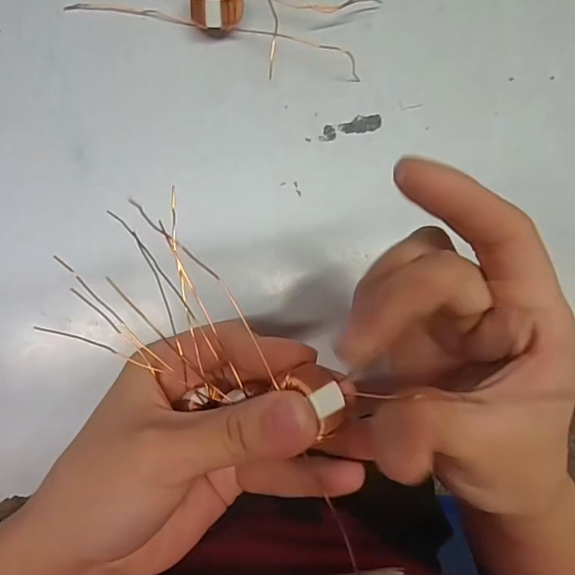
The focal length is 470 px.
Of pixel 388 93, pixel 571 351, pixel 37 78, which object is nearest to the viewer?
pixel 571 351

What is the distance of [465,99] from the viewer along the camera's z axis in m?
0.26

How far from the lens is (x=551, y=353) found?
0.527 feet

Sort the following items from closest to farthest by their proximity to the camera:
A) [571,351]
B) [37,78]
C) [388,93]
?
[571,351]
[37,78]
[388,93]

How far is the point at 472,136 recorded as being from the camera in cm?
26.2

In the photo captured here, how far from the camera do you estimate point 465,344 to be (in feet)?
0.58

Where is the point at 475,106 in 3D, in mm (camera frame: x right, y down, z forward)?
(97, -96, 264)

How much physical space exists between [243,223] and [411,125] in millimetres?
103

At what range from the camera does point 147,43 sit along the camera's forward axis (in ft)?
0.75

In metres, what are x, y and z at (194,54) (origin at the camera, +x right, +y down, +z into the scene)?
(-0.048, -0.115, 0.232)

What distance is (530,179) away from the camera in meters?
0.27

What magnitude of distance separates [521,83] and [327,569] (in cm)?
27.2

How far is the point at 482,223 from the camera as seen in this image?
0.15 metres

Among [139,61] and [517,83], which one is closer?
[139,61]

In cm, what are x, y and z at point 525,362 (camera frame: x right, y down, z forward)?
(7.6, 2.5, 16.1)

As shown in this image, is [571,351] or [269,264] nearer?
[571,351]

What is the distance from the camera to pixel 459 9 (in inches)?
10.27

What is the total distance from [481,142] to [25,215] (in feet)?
0.78

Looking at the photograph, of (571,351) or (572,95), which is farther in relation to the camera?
(572,95)

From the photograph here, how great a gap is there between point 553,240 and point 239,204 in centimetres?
17.1

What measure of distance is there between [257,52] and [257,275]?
0.368ft

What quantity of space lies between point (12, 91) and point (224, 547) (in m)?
0.25

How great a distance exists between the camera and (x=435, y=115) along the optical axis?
0.26m
